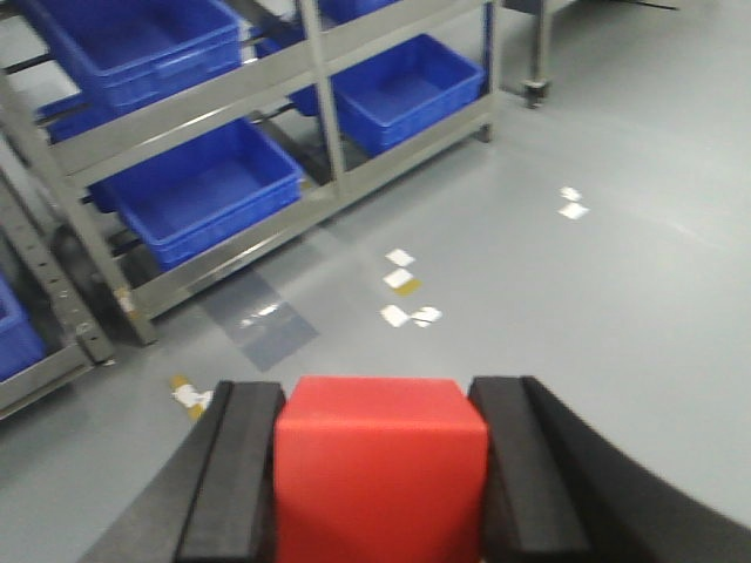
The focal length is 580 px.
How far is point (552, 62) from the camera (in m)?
2.43
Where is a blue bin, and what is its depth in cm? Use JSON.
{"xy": [21, 346], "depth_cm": 106.2}
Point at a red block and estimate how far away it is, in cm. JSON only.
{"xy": [381, 458], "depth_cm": 9.3}
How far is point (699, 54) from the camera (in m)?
2.42
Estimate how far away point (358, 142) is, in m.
1.56
